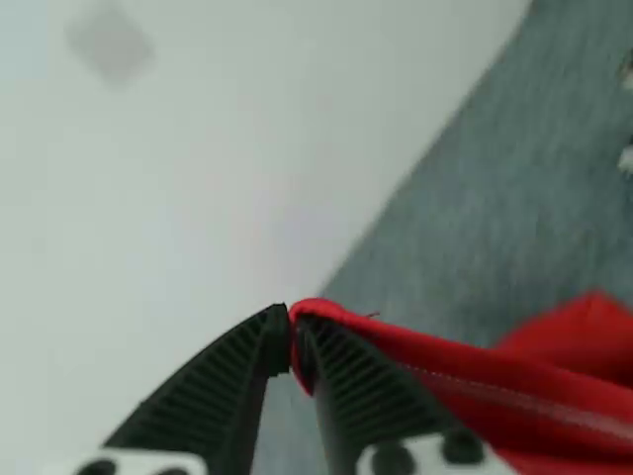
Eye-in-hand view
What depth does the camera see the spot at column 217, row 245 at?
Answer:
49.6 centimetres.
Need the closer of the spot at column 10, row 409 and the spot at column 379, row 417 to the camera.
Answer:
The spot at column 379, row 417.
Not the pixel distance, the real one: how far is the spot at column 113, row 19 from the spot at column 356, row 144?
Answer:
29.5 centimetres.
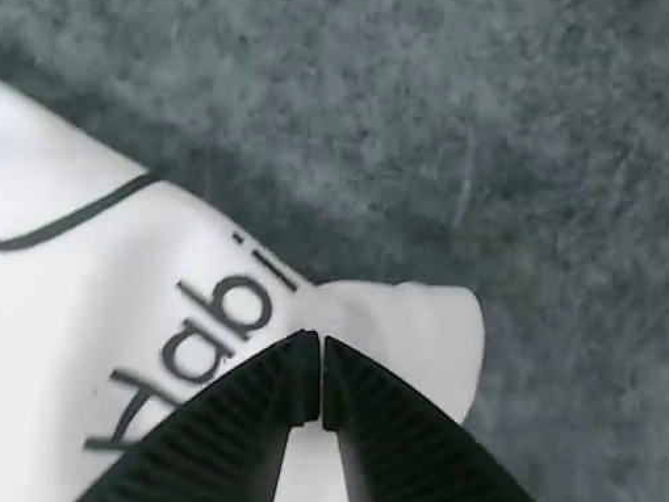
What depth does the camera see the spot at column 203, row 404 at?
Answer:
10.6 centimetres.
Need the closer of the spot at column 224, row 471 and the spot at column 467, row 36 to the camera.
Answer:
The spot at column 224, row 471.
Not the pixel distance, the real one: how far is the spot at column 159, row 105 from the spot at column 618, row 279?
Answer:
11.8 centimetres.
